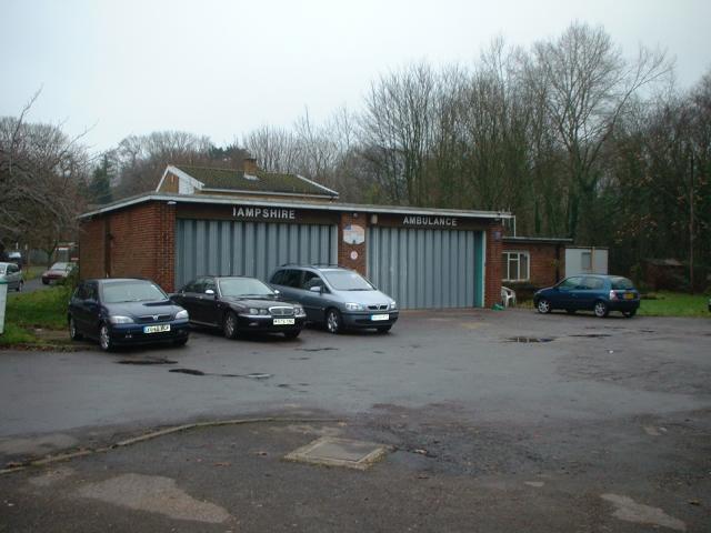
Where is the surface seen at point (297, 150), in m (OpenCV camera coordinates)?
(-4.36, -8.68, 53.62)

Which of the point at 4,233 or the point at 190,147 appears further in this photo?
the point at 190,147

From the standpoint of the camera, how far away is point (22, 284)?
45.9 metres

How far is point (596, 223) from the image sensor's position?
44656mm

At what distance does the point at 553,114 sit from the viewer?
4150 cm

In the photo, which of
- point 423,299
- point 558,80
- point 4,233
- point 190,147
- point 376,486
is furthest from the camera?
point 190,147

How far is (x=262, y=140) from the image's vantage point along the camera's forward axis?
183 ft

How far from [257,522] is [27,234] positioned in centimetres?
1750

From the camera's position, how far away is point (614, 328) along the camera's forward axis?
20.7 m

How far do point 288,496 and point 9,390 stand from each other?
6.07 metres

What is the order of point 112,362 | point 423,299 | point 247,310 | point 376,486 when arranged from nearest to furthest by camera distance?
point 376,486, point 112,362, point 247,310, point 423,299

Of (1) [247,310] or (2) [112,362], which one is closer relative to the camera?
(2) [112,362]

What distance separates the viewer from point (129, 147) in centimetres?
6644

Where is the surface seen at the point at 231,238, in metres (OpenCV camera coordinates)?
(-3.90, -0.89, 22.59)

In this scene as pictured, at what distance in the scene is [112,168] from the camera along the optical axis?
208ft

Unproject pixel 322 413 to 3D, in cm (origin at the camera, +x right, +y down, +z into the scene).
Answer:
(-39, 177, 860)

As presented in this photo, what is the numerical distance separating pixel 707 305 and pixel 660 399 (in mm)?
23864

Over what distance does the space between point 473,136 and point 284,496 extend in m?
35.6

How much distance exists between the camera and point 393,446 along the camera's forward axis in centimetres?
706

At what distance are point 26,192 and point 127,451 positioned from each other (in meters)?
13.4

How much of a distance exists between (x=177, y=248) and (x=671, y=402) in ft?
51.0

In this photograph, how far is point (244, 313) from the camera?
1608cm

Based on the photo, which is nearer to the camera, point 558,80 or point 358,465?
point 358,465
